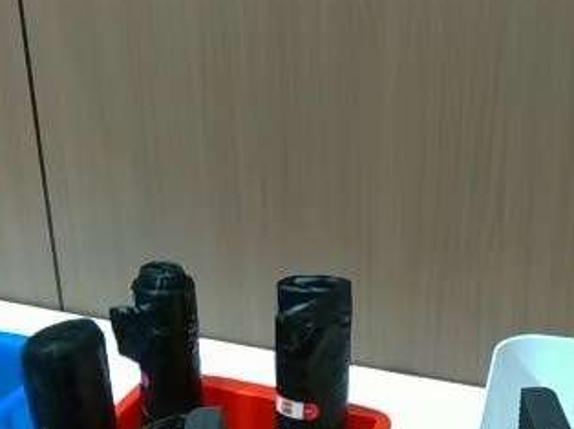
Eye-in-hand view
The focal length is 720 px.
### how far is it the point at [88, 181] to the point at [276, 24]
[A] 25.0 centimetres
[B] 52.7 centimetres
[A] 25.0 centimetres

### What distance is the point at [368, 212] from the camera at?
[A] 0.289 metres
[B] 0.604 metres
[B] 0.604 metres

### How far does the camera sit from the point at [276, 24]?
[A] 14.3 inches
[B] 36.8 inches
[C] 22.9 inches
[C] 22.9 inches

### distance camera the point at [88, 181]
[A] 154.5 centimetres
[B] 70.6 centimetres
[B] 70.6 centimetres

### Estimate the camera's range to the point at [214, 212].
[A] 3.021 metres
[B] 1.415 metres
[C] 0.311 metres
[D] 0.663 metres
[D] 0.663 metres

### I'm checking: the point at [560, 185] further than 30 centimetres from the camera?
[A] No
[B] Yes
[B] Yes

